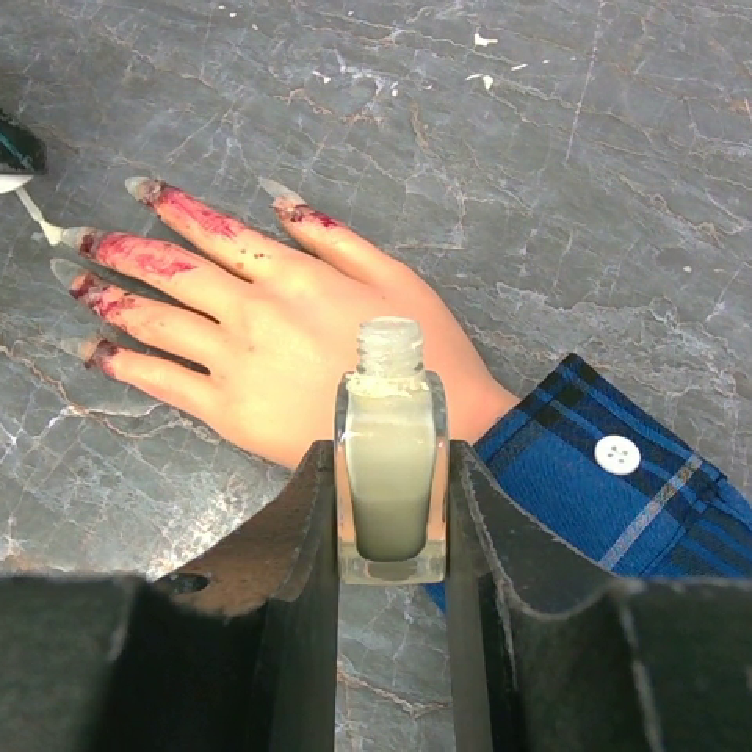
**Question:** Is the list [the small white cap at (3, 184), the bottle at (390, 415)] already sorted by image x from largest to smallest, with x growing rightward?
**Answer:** no

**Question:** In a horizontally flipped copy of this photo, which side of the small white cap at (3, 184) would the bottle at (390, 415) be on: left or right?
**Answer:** left

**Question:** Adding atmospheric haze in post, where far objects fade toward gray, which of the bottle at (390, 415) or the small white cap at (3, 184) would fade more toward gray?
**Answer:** the small white cap

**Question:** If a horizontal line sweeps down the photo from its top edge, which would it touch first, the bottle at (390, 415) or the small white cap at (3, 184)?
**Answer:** the small white cap

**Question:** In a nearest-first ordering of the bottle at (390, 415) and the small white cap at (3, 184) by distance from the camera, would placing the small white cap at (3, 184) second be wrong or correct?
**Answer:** correct

